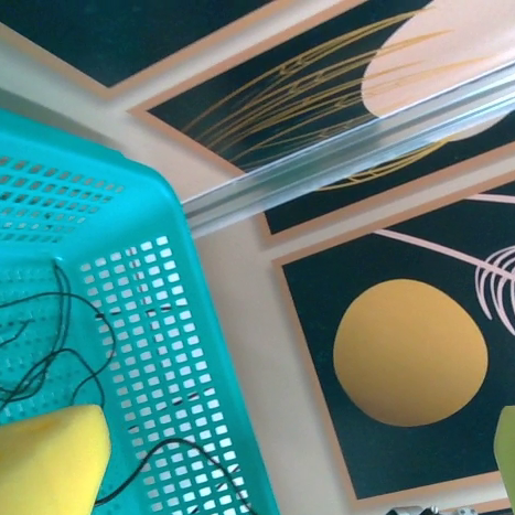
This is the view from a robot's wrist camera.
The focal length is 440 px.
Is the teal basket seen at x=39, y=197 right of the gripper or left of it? I'd say left.
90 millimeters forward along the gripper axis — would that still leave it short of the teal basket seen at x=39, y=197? Yes
